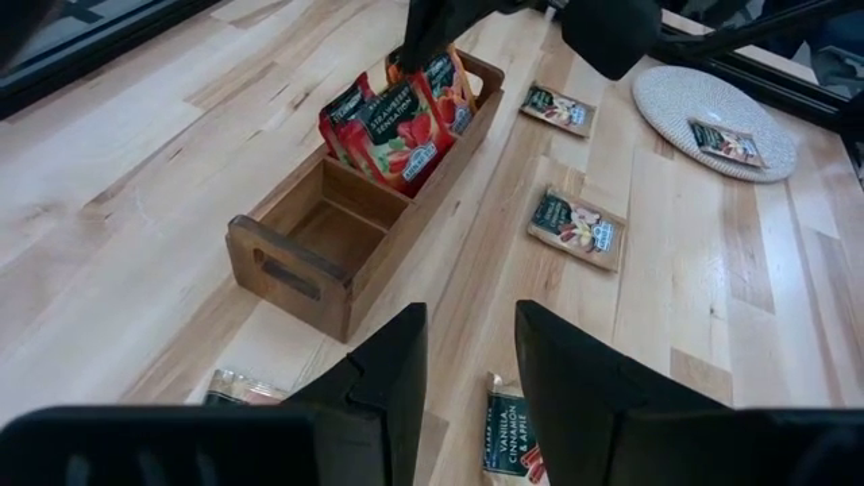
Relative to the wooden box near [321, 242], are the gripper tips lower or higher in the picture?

lower

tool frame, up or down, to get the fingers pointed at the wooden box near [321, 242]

down

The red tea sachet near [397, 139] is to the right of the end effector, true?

no

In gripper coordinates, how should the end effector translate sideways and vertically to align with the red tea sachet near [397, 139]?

left: 3.6 centimetres and up: 2.4 centimetres

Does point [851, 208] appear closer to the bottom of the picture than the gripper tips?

no

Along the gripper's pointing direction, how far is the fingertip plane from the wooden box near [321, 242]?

approx. 17.8 centimetres

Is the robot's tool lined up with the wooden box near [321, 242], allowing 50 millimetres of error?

no

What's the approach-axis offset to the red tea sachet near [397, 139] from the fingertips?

approx. 20.2 centimetres

